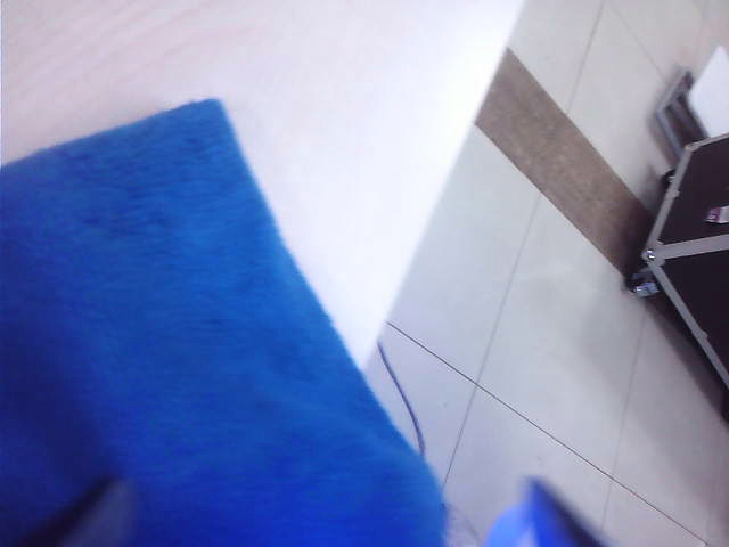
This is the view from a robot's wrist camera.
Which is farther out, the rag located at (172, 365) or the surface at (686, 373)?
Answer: surface at (686, 373)
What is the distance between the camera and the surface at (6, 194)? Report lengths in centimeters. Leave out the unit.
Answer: 13.0
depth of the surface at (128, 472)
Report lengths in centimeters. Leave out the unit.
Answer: 13.3
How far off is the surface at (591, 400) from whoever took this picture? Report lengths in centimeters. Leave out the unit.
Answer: 156.4
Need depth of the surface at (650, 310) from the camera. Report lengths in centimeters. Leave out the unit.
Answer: 182.4
